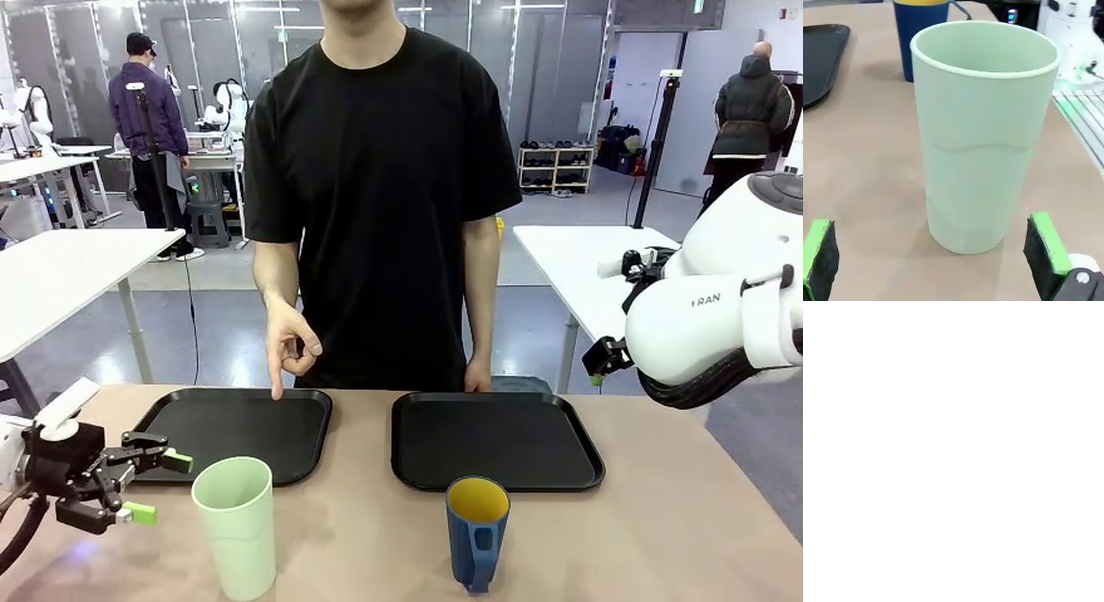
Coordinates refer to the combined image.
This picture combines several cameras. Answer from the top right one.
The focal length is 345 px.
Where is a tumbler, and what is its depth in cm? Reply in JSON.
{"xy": [981, 137], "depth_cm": 18.2}
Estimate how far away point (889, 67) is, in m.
0.53
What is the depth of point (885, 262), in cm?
24.8
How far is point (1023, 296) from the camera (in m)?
0.22
